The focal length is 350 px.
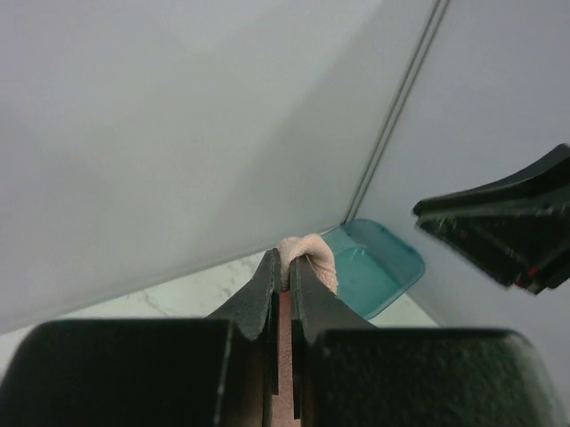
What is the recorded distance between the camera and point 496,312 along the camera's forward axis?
84.6 cm

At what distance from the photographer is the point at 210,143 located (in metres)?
0.675

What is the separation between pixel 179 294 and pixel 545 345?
835 millimetres

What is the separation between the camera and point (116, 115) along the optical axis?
0.541 m

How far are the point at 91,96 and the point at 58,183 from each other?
0.156 metres

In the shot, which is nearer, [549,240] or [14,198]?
[549,240]

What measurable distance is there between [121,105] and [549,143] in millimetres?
796

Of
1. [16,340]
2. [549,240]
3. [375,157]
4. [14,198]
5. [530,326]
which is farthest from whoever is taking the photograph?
[375,157]

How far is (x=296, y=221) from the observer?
3.300 feet

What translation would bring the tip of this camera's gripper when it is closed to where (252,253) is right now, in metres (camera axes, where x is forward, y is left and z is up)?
(0.811, 0.102, -0.087)

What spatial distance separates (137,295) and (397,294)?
0.626 meters

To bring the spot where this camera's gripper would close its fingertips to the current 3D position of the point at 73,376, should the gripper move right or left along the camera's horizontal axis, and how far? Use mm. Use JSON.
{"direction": "left", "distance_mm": 18}

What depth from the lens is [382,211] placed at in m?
1.062

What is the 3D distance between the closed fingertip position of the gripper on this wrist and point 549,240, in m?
0.196

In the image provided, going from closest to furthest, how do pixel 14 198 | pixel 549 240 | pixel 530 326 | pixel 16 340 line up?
1. pixel 549 240
2. pixel 14 198
3. pixel 16 340
4. pixel 530 326

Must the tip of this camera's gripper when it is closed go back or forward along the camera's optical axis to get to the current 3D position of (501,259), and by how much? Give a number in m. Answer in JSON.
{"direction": "forward", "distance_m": 0.103}

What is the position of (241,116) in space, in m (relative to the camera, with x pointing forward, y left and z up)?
(0.678, 0.094, 0.192)

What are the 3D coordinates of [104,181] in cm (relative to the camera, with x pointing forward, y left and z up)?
(59.8, 32.0, 5.8)

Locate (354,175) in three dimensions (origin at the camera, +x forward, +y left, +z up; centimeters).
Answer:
(103.4, -18.9, 11.6)

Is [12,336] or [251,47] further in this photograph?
[12,336]

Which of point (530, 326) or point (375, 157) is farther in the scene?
point (375, 157)

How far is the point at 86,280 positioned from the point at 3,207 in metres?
0.230

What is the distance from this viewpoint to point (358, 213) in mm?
1143

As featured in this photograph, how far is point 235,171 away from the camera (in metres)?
0.757

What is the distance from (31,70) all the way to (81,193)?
0.206 meters

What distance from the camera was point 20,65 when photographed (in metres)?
0.437

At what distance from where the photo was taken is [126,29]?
1.571ft
